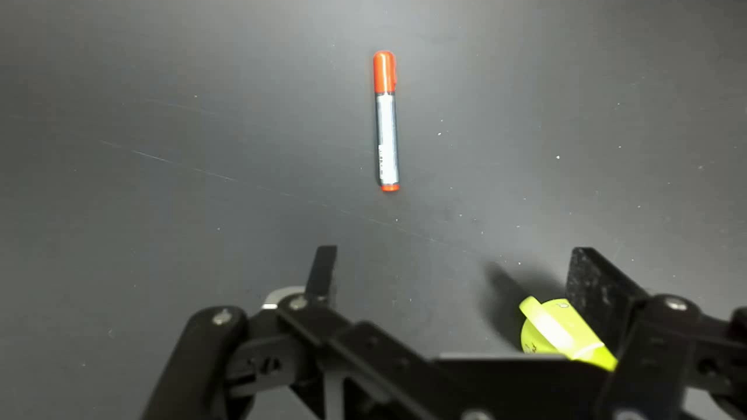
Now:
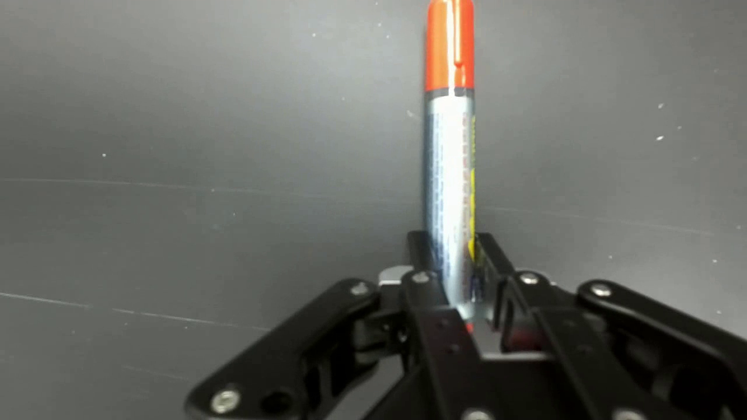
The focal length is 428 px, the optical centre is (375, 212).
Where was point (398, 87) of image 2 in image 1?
[338, 90]
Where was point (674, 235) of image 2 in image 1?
[442, 174]
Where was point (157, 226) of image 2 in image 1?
[218, 133]
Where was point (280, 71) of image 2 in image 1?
[285, 72]
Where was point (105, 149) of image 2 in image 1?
[197, 92]
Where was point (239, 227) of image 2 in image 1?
[257, 140]
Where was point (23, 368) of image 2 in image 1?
[144, 188]
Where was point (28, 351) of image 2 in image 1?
[148, 181]
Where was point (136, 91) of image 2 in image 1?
[215, 67]
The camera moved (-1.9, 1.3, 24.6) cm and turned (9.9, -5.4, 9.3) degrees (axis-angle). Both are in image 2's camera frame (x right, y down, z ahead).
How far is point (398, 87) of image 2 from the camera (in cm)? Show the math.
Match in image 1: (338, 90)
Lens distortion: small
Corrected for the turn = (338, 90) rotated by (-9.9, 5.4, -9.3) degrees = (366, 171)
Disparity in y = 171 - 87 = 84 px
Pixels from centre = 171 - 212 = -41 px
Depth = (focal length * move down - pixels from centre * move ahead) / disparity = (428 * 1.3 - (-41) * 24.6) / 84 = (556.4 - (-1008.6)) / 84 = 1565 / 84 = 18.6 cm
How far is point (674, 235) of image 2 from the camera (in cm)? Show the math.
Match in image 1: (442, 174)
Lens distortion: small
Corrected for the turn = (442, 174) rotated by (-9.9, 5.4, -9.3) degrees = (483, 234)
Disparity in x = 483 - 674 = -191 px
Pixels from centre = 483 - 375 = 108 px
Depth = (focal length * move right - pixels from centre * move ahead) / disparity = (428 * (-1.9) - 108 * 24.6) / (-191) = (-813.2 - 2656.8) / (-191) = -3470 / (-191) = 18.2 cm
